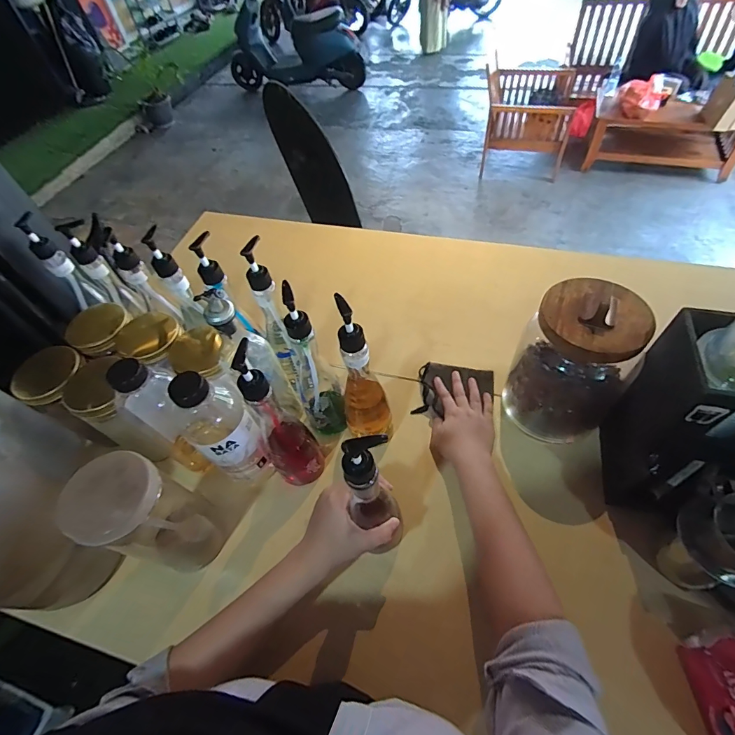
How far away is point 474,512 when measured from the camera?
1.604 feet

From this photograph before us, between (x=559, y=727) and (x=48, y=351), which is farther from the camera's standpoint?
(x=48, y=351)

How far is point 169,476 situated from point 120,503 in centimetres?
24.6

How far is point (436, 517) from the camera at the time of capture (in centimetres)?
55.3

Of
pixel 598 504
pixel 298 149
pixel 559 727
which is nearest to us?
pixel 559 727

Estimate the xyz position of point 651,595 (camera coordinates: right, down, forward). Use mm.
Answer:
(347, 278, 476)

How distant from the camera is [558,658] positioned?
348 millimetres

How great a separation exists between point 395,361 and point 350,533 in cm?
33.7

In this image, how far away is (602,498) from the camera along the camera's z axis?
548 millimetres

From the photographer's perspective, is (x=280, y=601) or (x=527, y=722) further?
(x=280, y=601)

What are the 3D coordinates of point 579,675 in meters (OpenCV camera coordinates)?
(0.184, 0.267, 0.339)

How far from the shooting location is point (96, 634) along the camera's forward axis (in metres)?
0.52

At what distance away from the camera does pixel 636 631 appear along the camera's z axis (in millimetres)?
464

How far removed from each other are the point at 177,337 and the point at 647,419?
62.0 cm

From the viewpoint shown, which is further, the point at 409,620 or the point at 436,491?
the point at 436,491

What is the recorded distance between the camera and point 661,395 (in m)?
0.43

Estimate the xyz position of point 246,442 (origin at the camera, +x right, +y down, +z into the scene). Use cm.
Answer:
(-15.6, 9.7, 51.5)

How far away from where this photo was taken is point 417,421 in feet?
2.10

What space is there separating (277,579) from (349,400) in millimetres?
232

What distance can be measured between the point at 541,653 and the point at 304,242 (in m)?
0.83

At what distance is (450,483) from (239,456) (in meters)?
0.30

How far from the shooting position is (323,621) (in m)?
0.50

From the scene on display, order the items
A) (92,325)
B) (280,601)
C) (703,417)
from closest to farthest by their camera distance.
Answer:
(703,417), (280,601), (92,325)
